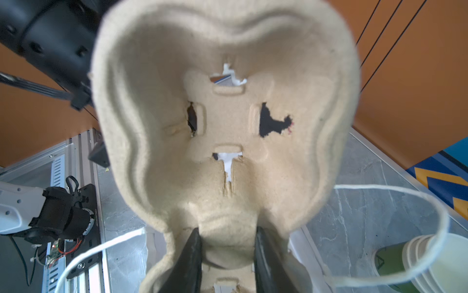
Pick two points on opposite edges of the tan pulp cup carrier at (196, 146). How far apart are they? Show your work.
Real size ~ 10.3 cm
Edge pixels: (106, 146), (344, 146)
Apparent size = 344 - 106 = 238 px
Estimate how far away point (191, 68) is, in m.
0.083
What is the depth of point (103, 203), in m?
0.441
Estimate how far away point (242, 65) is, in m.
0.077
